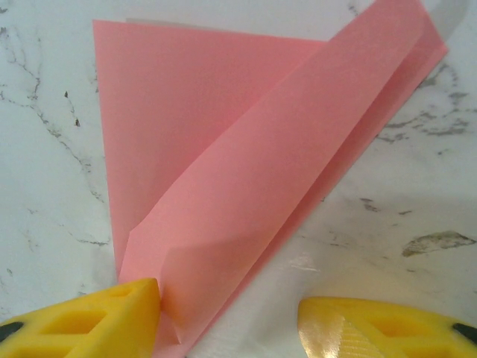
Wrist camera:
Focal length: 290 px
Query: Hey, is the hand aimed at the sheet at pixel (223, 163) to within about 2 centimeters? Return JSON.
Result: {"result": false}
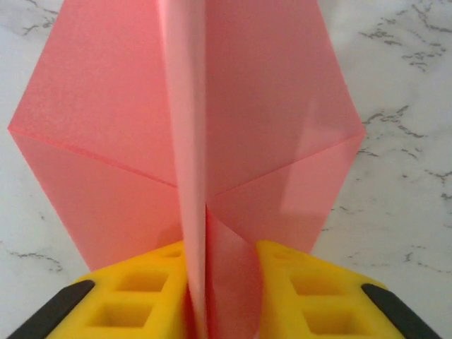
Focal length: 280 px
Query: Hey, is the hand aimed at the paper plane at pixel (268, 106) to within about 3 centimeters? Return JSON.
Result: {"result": false}
